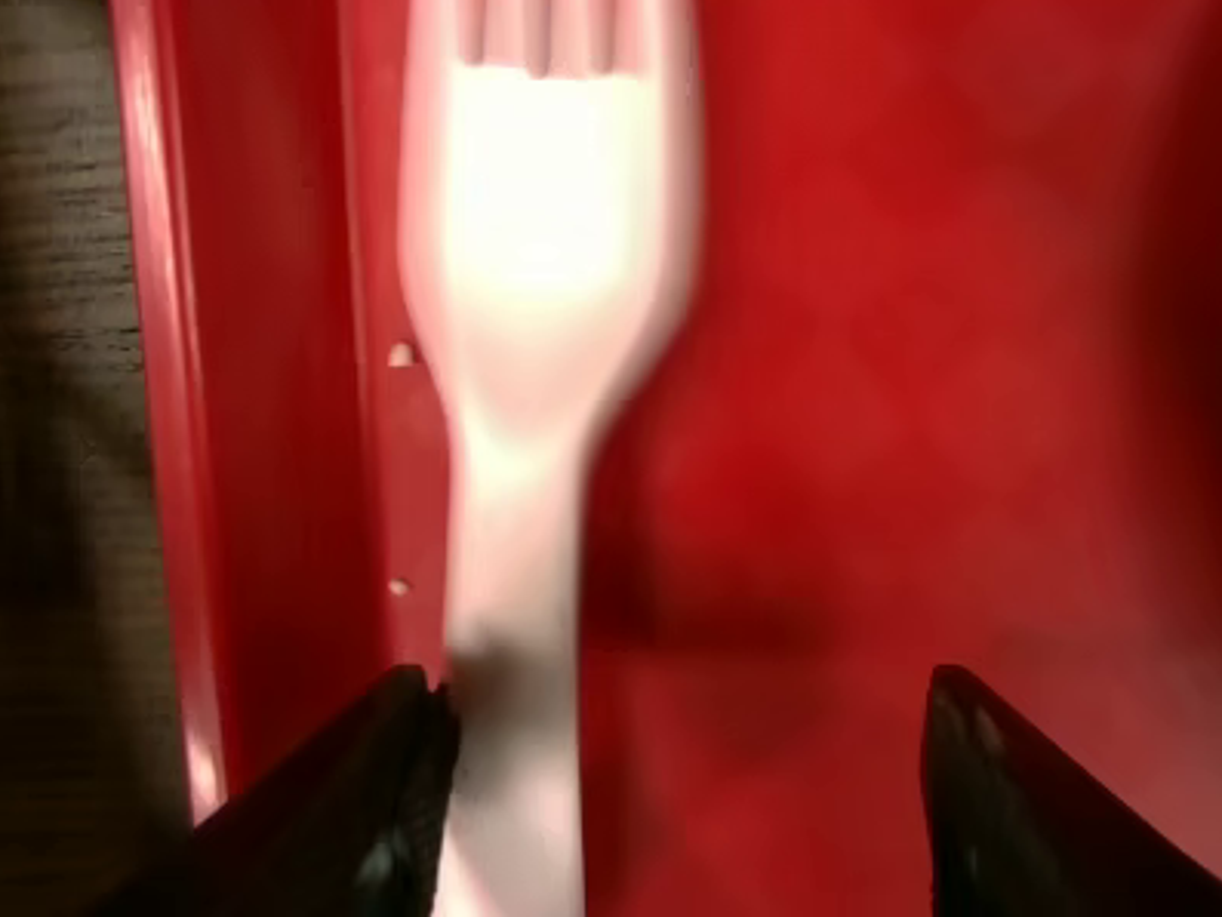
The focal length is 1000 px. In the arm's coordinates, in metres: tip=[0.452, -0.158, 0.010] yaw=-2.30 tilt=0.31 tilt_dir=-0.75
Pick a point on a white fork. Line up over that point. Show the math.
White fork: at (534, 272)
Spot straight below the gripper: (681, 655)
Error right in the image ≈ -0.014 m
Error up in the image ≈ 0.043 m
Image right, in the arm's axes = (cos(yaw), sin(yaw)) = (cos(-2.30), sin(-2.30)) = (-0.666, -0.746)
Image up, in the arm's axes = (-sin(yaw), cos(yaw)) = (0.746, -0.666)
Move = error right × image right + error up × image up = -0.014 × (-0.666, -0.746) + 0.043 × (0.746, -0.666) = (0.041, -0.018) m
New position = tip + move = (0.452, -0.158) + (0.041, -0.018) = (0.493, -0.176) m
Length of the move = √(0.041² + (-0.018)²) = 0.045 m
Lined up before the move (within 0.02 m)? 0.045 ≥ 0.02, so no
